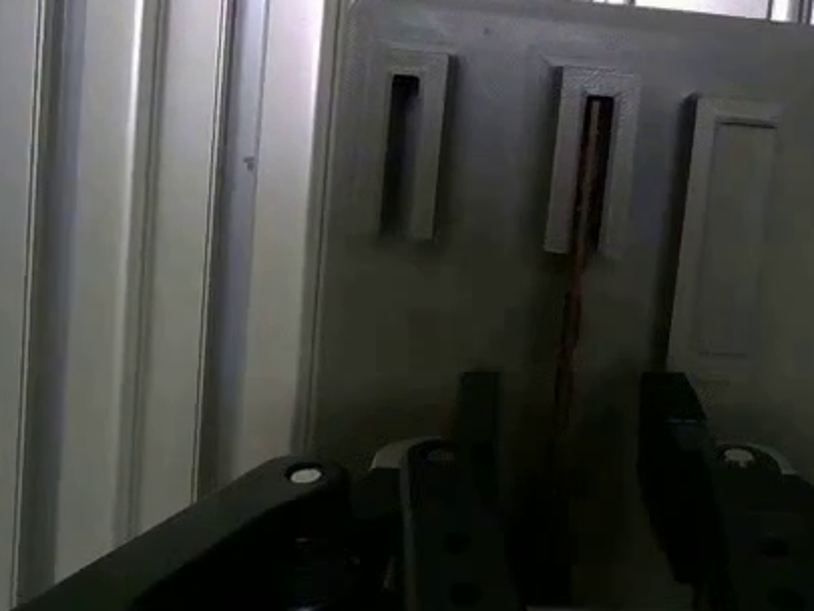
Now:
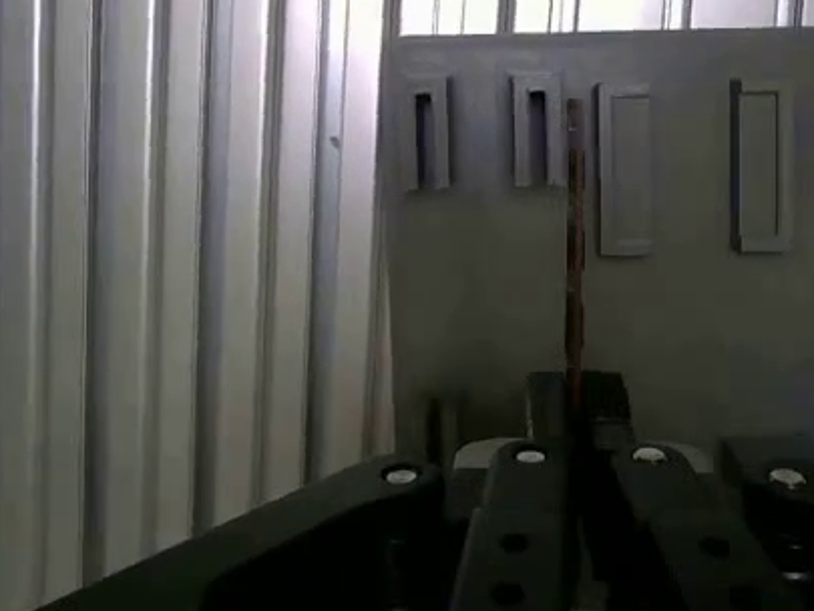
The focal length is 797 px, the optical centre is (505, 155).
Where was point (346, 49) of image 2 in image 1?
[268, 18]
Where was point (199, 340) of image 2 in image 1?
[30, 459]
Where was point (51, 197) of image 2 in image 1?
out of view
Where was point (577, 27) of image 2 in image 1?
out of view
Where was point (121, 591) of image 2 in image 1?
on the gripper
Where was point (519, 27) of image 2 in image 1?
out of view
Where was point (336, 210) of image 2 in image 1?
[246, 268]
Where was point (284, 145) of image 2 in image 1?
[167, 164]
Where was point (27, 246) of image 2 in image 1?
out of view
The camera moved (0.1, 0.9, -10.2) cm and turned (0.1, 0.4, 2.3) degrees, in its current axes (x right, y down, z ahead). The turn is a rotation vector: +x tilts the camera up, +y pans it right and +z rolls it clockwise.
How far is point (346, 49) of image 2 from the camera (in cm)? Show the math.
In image 1: (268, 18)
Lens distortion: small
Corrected for the turn = (268, 18) rotated by (-0.1, -0.4, -2.3) degrees = (257, 29)
Parallax in x = 257 - 346 = -89 px
Pixels from centre = 257 - 505 = -248 px
Depth = (focal length × move right - pixels from centre × move ahead) / parallax = (797 × 0.1 - (-248) × (-10.2)) / (-89) = (79.7 - 2529.6) / (-89) = -2449.9 / (-89) = 27.5 cm
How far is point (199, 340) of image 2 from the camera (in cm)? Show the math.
In image 1: (30, 459)
Lens distortion: small
Corrected for the turn = (30, 459) rotated by (-0.1, -0.4, -2.3) degrees = (35, 481)
Parallax in x = 35 - 199 = -164 px
Pixels from centre = 35 - 505 = -470 px
Depth = (focal length × move right - pixels from centre × move ahead) / parallax = (797 × 0.1 - (-470) × (-10.2)) / (-164) = (79.7 - 4794) / (-164) = -4714.3 / (-164) = 28.7 cm
